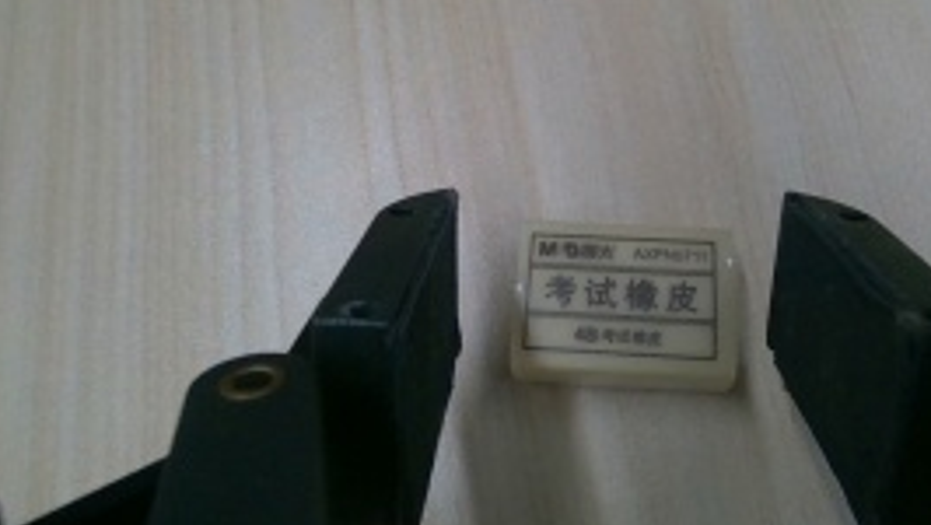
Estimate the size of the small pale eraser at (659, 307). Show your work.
Physical span ≈ 3.1 cm
Edge pixels: (521, 300), (741, 312)
Span in the image = √((741 - 521)² + (312 - 300)²) = 220 px
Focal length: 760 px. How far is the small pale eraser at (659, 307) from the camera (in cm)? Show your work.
Distance from the camera = focal length · physical span / span in the image = 760 · 3.1 / 220 = 10.7 cm
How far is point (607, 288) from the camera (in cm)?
11.1
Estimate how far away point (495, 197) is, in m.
0.131
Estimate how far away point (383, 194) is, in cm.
13.2
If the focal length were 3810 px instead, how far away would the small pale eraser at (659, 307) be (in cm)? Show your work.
Distance from the camera = focal length · physical span / span in the image = 3810 · 3.1 / 220 = 53.7 cm
